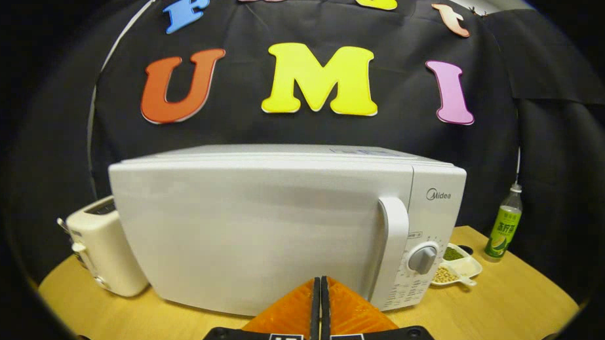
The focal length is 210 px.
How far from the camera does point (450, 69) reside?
53.5 centimetres

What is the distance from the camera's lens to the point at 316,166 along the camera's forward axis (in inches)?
6.58

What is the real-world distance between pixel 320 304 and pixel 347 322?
2.5cm

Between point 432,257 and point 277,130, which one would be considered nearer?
point 432,257

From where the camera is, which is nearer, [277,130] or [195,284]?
[195,284]

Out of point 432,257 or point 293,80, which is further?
point 293,80

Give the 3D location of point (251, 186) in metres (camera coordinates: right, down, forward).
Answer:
(-0.042, 0.015, 0.169)

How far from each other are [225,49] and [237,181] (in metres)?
0.64

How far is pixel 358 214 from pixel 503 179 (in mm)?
884

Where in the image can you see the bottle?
(503,230)

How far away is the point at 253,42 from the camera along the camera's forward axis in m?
0.56

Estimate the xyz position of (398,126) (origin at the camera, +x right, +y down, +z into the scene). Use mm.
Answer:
(283, -156, 569)

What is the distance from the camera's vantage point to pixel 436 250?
0.610 ft

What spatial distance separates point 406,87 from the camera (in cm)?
55.9

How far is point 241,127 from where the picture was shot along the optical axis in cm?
58.5

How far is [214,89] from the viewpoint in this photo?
56.4 cm

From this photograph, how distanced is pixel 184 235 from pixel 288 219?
0.11 m

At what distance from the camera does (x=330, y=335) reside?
0.06 m

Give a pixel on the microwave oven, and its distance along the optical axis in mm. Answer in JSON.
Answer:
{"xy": [273, 226], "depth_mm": 176}
